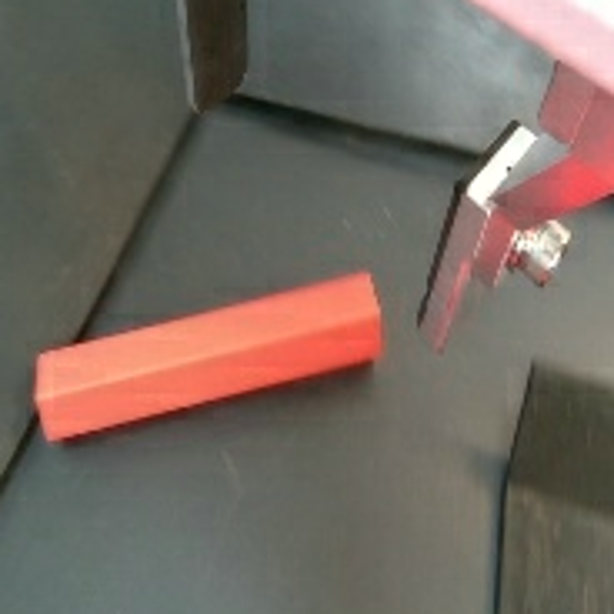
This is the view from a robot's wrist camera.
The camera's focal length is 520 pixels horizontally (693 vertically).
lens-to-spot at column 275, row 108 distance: 34 cm
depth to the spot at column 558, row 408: 21 cm
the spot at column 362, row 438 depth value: 24 cm
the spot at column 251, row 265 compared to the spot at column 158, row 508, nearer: the spot at column 158, row 508
